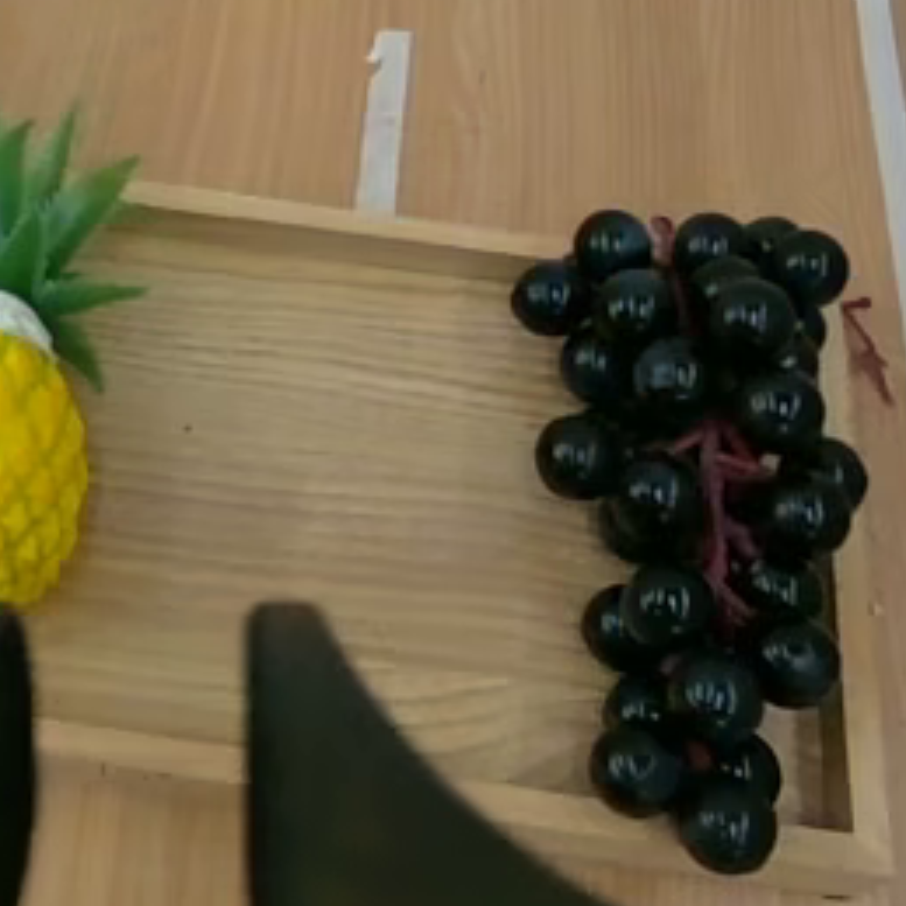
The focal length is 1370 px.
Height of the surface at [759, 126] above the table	0 millimeters
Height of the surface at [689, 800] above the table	36 millimeters
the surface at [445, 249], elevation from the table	21 millimeters
